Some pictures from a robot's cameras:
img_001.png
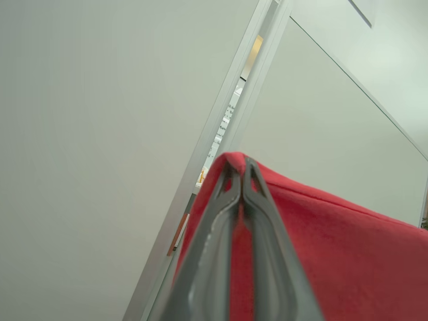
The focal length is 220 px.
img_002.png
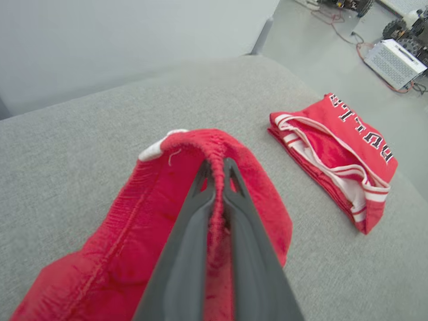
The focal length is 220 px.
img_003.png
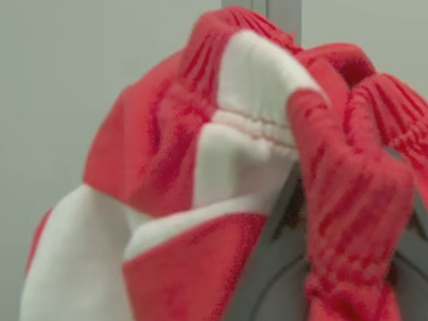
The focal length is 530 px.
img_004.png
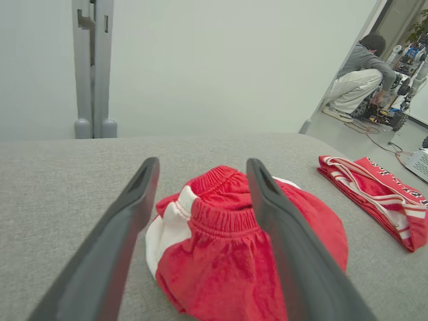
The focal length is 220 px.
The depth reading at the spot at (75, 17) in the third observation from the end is 16.0 inches.
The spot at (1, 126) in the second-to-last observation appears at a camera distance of 22.4 inches.
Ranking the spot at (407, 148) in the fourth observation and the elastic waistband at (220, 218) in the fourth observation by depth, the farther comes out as the spot at (407, 148) in the fourth observation.
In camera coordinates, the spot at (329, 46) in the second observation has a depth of 60.8 inches.
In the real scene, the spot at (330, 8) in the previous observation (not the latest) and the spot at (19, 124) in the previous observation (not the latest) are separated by 13.4 inches, point to point.
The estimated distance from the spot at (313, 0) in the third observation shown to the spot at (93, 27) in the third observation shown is 8.8 inches.
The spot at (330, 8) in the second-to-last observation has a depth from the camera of 21.5 inches.
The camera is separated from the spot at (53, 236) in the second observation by 6.7 inches.
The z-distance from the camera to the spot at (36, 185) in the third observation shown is 23.7 inches.
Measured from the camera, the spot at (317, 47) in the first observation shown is 22.1 inches away.
